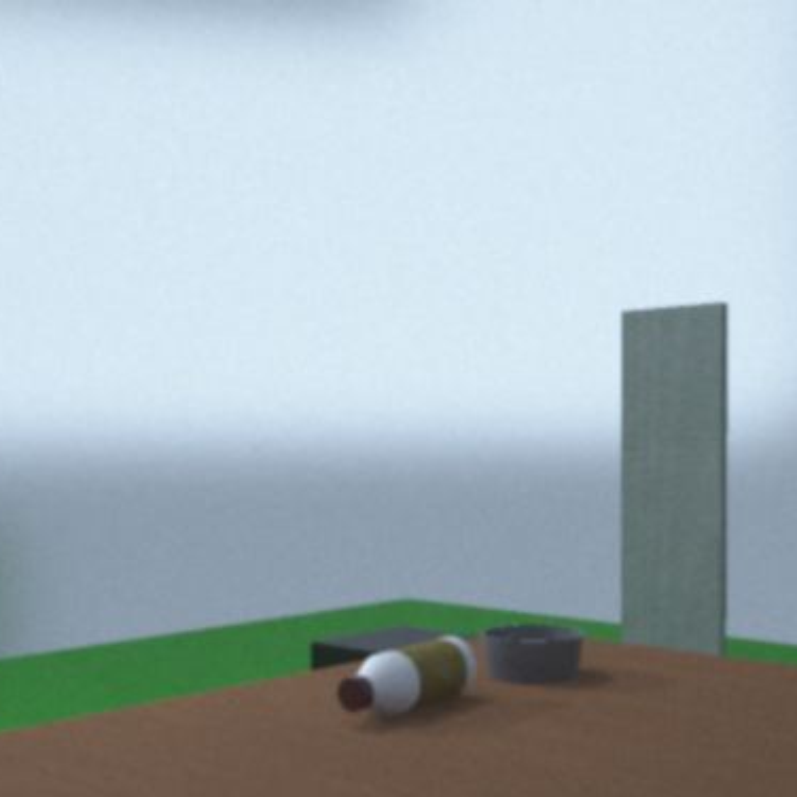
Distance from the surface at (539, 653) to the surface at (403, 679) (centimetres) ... 18.9
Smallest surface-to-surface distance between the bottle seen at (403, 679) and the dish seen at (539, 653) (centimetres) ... 6.3
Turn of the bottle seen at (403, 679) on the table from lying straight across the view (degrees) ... 54
